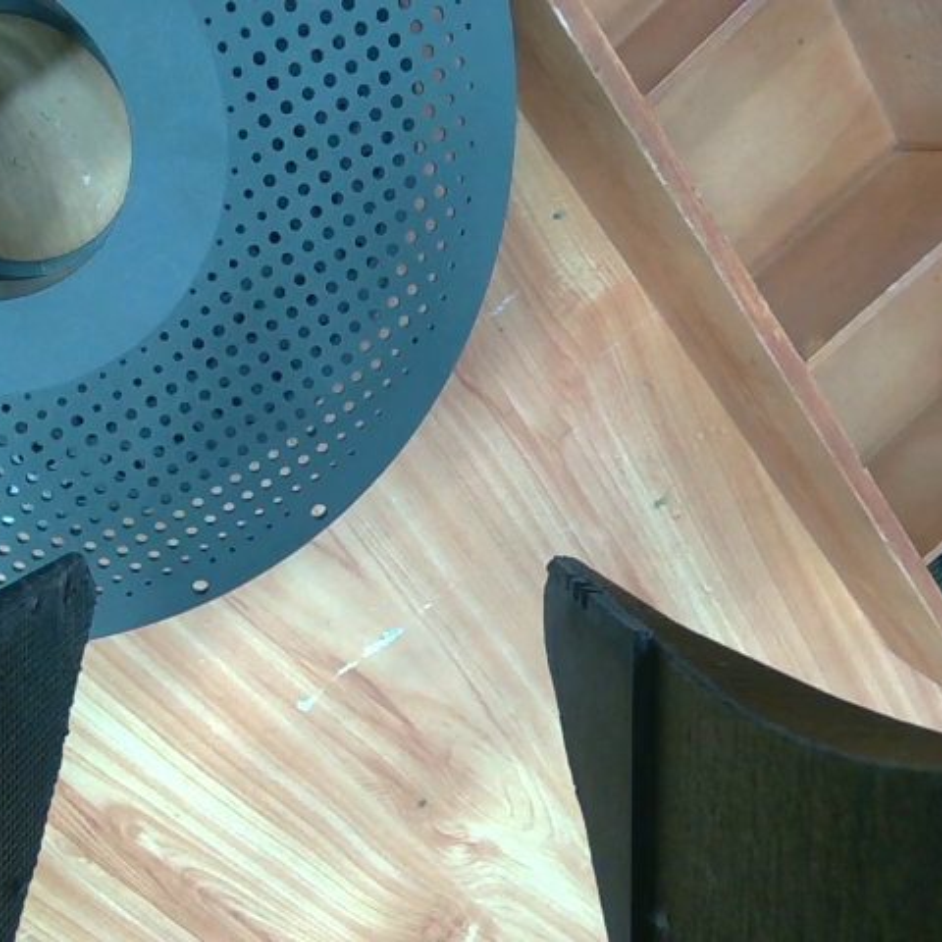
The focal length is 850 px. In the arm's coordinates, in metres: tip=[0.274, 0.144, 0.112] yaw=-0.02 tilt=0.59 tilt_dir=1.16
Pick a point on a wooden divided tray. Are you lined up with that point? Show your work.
Wooden divided tray: at (809, 146)
Going straight down, the gripper lands at: (288, 511)
Gap right in the image ~ 0.167 m
Gap up in the image ~ 0.076 m
Image right, in the arm's axes = (cos(yaw), sin(yaw)) = (cos(-0.02), sin(-0.02)) = (1.000, -0.020)
Image up, in the arm's axes = (-sin(yaw), cos(yaw)) = (0.020, 1.000)
Move = gap right * image right + gap up * image up = 0.167 * (1.000, -0.020) + 0.076 * (0.020, 1.000) = (0.169, 0.073) m
Goal = tip + move = (0.274, 0.144) + (0.169, 0.073) = (0.443, 0.217) m
Length of the move = sqrt(0.169**2 + 0.073**2) = 0.184 m
Lined up (within 0.02 m)? 0.184 >= 0.02, so no
